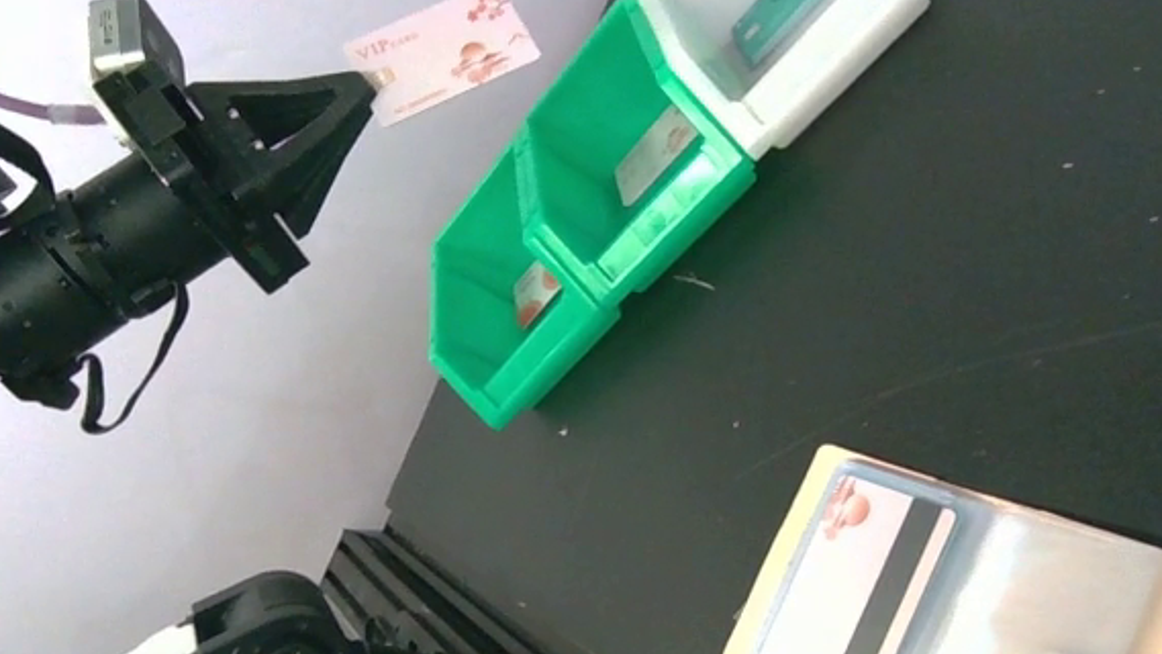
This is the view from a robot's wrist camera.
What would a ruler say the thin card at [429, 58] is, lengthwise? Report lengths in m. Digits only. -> 0.077
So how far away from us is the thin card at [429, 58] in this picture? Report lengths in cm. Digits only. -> 38.7
